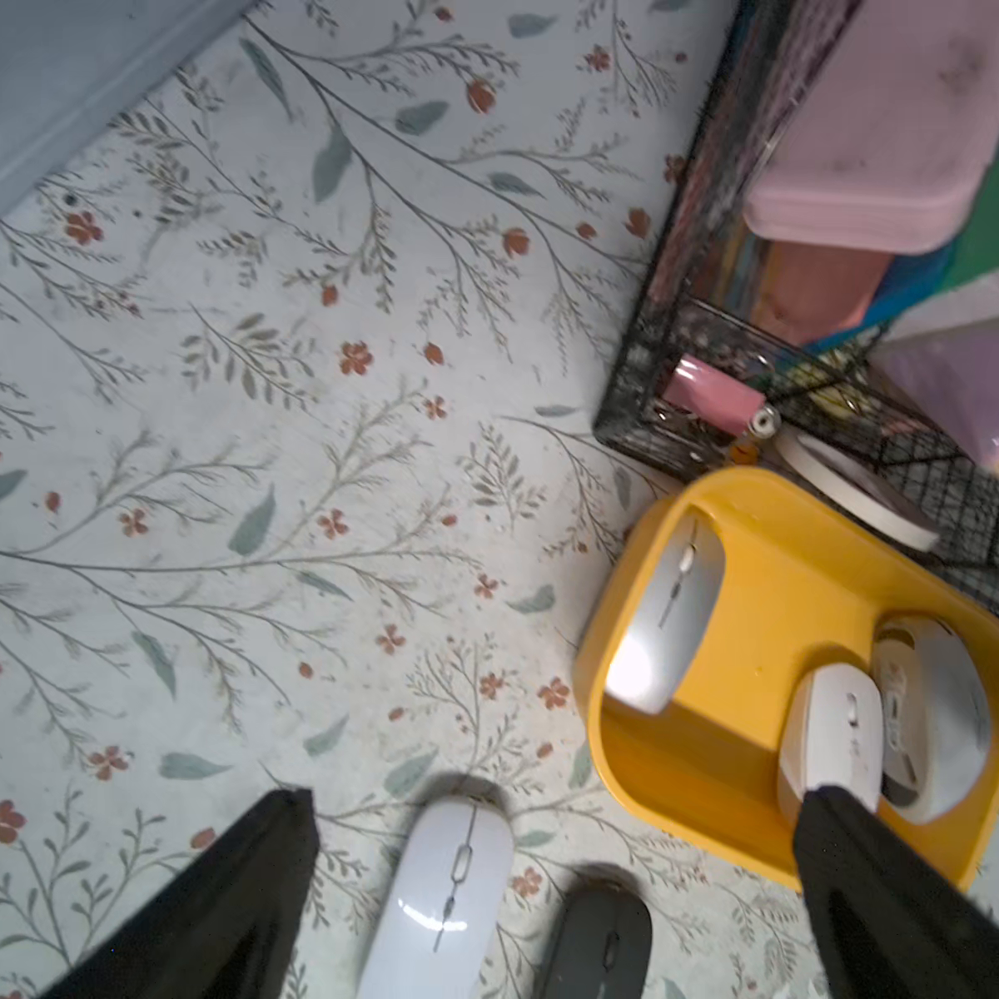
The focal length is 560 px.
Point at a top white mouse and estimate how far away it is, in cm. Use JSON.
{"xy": [440, 913], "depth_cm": 27.0}
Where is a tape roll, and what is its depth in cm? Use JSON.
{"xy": [851, 497], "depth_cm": 26.6}
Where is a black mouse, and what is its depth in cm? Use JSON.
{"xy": [607, 927], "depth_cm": 29.5}
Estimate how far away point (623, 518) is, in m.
0.322
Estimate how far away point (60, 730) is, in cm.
25.6
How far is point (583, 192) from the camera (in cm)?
31.8
